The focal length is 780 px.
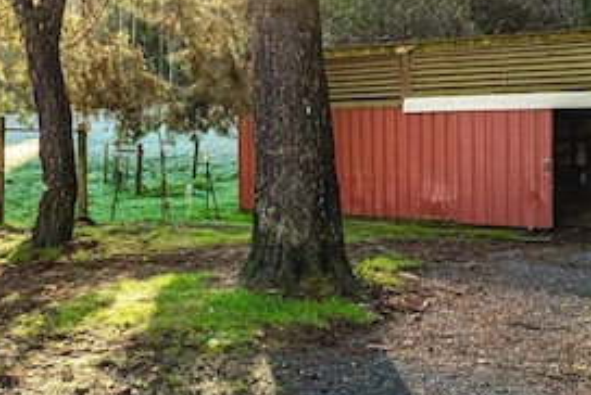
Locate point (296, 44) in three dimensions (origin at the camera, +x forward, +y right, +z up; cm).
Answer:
(517, 0, 102)

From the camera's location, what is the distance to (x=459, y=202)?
35.4 ft

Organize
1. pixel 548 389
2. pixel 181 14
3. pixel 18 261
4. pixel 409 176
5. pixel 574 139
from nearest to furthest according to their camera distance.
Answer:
pixel 548 389 → pixel 18 261 → pixel 181 14 → pixel 409 176 → pixel 574 139

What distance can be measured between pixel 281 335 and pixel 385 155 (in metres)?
6.97

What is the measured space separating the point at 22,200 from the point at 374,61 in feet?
22.6

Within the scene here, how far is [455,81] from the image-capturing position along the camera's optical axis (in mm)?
10763

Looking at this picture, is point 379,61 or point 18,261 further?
point 379,61

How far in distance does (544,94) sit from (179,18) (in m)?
4.75

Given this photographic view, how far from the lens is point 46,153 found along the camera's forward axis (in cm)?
773

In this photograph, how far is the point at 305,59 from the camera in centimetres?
519

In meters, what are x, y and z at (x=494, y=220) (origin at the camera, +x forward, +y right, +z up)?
(10.59, 2.55, -0.27)

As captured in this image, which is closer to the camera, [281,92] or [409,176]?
[281,92]

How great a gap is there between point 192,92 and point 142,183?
3515mm

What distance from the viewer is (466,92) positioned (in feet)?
35.1

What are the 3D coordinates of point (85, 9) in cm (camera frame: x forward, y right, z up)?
(918, -255, 228)

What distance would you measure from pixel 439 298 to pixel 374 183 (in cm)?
569

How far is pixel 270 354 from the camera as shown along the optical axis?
166 inches

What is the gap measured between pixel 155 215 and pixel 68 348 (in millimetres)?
8291

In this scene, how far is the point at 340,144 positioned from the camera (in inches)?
459

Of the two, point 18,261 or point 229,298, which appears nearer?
point 229,298

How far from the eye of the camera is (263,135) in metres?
5.26

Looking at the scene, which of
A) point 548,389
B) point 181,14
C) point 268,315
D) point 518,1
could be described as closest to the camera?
point 548,389

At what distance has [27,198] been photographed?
14.2 meters
